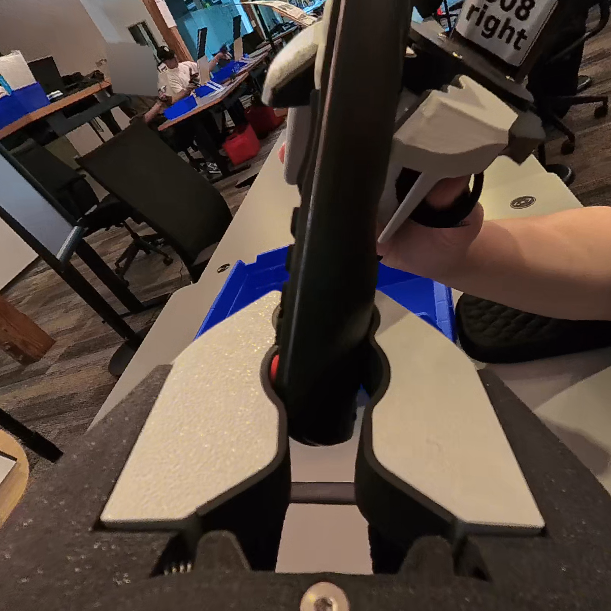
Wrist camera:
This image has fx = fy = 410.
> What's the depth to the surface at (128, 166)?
139 centimeters
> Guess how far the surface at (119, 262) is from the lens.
352 centimeters
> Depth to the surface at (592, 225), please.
32 centimeters
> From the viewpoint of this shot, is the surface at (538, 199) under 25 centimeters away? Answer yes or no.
no
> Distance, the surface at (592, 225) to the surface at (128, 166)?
139 centimeters
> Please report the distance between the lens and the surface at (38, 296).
422 centimeters
